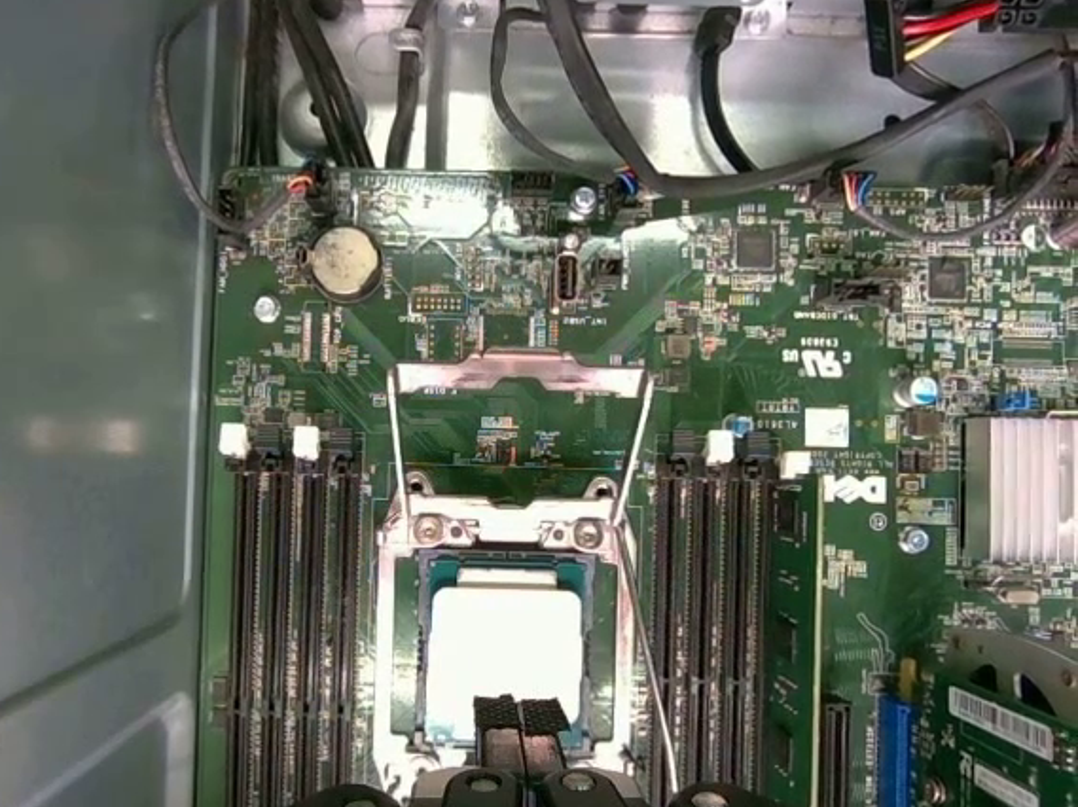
The coin battery less wide than 3.9 cm? Answer yes or no.
yes
What is the depth value of the cpu cover? (Unit: cm)
21.8
What is the depth value of the coin battery? (Unit: cm)
22.1
